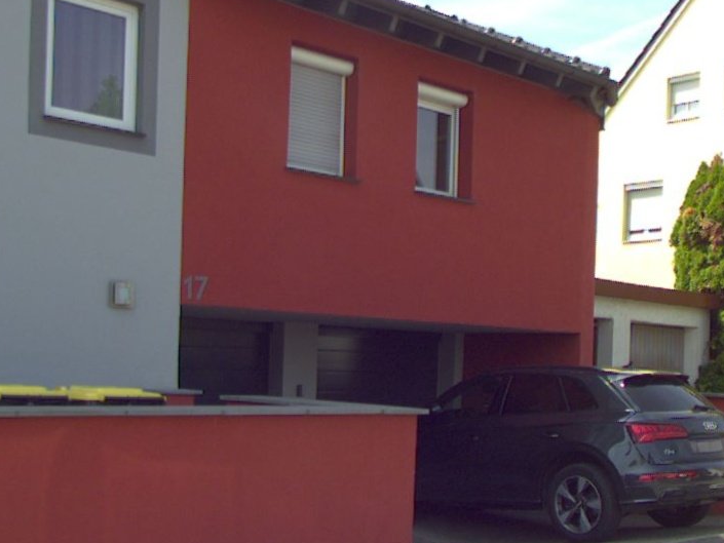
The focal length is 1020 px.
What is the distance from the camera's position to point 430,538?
35.1 feet

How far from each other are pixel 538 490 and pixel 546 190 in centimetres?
393

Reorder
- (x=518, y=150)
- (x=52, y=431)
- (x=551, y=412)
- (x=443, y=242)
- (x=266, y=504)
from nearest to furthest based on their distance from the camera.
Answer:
(x=52, y=431)
(x=266, y=504)
(x=551, y=412)
(x=443, y=242)
(x=518, y=150)

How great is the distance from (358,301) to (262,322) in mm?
2115

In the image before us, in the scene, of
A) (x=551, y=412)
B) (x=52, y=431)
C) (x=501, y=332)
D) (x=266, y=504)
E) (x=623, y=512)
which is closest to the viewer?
(x=52, y=431)

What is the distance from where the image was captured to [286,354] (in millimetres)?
12058

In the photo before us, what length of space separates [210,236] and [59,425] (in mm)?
4236

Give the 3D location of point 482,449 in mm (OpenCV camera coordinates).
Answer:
(1219, 1760, 10434)

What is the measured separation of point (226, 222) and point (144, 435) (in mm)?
4122

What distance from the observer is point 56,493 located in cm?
504

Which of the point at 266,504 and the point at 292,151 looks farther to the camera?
the point at 292,151

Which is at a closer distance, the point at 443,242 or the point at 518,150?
the point at 443,242

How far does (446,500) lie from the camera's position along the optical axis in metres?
11.0

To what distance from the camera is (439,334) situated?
1416 centimetres

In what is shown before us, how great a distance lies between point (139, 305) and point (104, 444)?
3.52 m

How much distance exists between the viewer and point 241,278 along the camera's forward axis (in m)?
9.39

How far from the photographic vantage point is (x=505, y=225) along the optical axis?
39.2 ft

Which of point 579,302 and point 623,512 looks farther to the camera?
point 579,302

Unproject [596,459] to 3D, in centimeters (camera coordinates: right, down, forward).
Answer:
(223, 174, 980)

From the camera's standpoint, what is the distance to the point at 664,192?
2583 centimetres

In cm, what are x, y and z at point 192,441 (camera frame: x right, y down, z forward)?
(-95, 91, 557)

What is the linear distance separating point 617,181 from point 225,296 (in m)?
19.3

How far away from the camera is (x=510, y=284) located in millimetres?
12001
